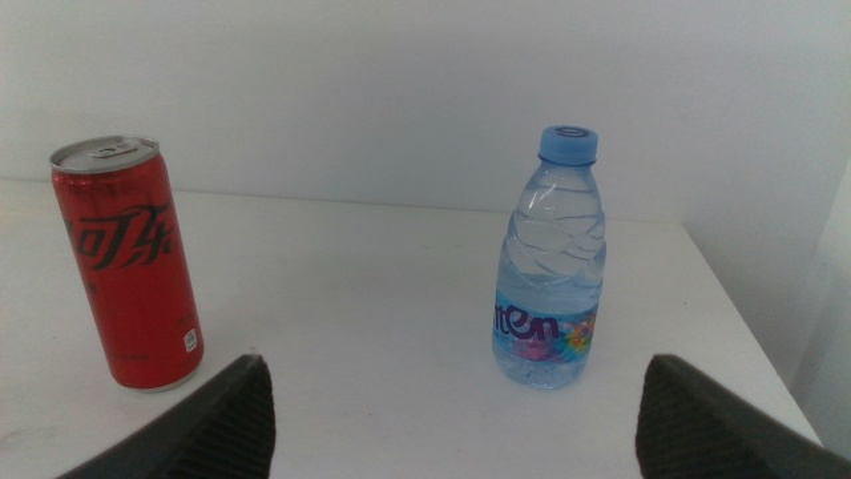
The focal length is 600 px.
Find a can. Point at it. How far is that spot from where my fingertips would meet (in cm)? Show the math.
Where the fingertips would meet: pixel (459, 398), depth ≈ 11.9 cm
Can: pixel (129, 266), depth ≈ 33.1 cm
Ahead = object depth - fingertip depth = 33.1 - 11.9 = 21.2 cm
Right of the fingertips ≈ -16.9 cm
Down from the fingertips ≈ -1.6 cm
Total distance = √(ahead² + right² + down²) = √(21.2² + (-16.9)² + (-1.6)²) = 27.2 cm
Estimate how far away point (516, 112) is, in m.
0.60
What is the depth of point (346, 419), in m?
0.36
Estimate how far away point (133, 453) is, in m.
0.08
